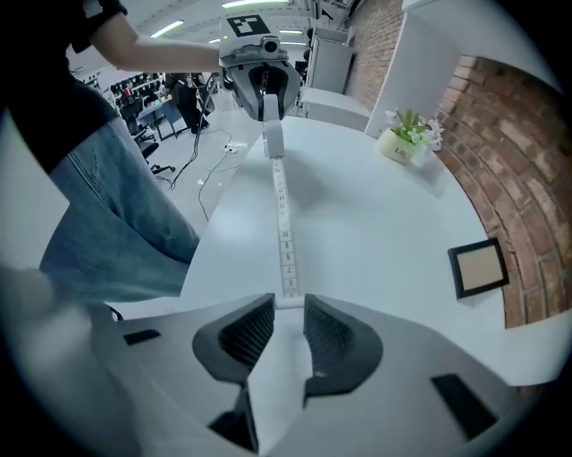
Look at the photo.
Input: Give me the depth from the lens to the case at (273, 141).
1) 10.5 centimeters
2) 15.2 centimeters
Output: 2
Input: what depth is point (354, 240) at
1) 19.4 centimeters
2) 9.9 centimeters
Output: 1
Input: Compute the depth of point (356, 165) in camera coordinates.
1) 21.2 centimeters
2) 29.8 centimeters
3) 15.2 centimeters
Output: 2
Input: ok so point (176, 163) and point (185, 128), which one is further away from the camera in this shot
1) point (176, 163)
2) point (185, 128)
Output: 2
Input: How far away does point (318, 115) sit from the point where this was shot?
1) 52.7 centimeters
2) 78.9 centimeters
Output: 2
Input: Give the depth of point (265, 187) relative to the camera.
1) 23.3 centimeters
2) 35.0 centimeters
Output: 1
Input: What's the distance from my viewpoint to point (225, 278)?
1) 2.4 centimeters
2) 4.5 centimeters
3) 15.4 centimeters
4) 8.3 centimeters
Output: 3
